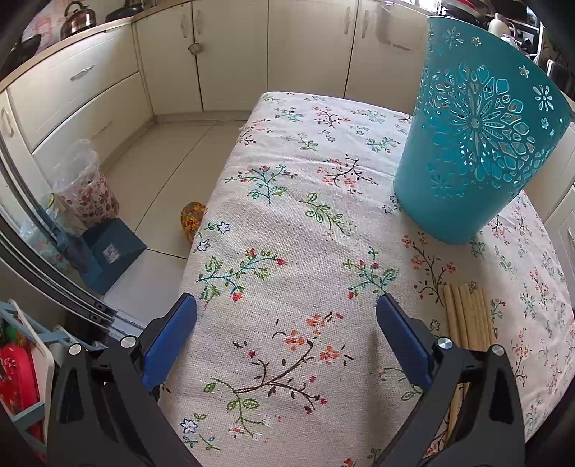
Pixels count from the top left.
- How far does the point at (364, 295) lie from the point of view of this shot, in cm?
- ~12.5cm
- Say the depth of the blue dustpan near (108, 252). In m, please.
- ~0.580m
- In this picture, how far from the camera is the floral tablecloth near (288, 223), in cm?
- ~15.2cm
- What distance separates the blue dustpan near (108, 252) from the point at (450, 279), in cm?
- ~86.5cm
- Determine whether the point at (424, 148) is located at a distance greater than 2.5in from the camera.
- yep
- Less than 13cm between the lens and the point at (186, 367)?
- yep
